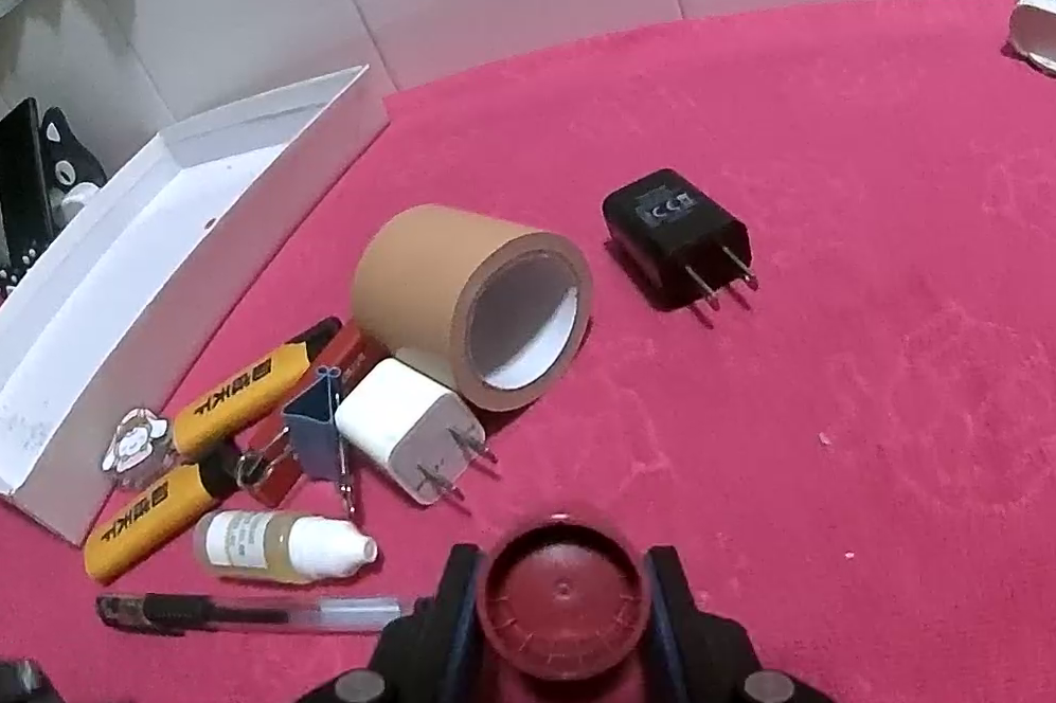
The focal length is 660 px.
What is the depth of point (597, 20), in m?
0.347
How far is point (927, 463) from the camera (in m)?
0.134
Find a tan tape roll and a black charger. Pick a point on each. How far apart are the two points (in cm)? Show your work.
Tan tape roll: pixel (519, 292), depth ≈ 17.6 cm
Black charger: pixel (690, 249), depth ≈ 17.6 cm
Difference in the image plane ≈ 4.9 cm
Depth difference = 17.6 - 17.6 = 0.0 cm
Distance = √(difference in the image plane² + depth difference²) = √(4.9² + 0.0²) = 4.9 cm
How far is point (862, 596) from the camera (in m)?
0.121
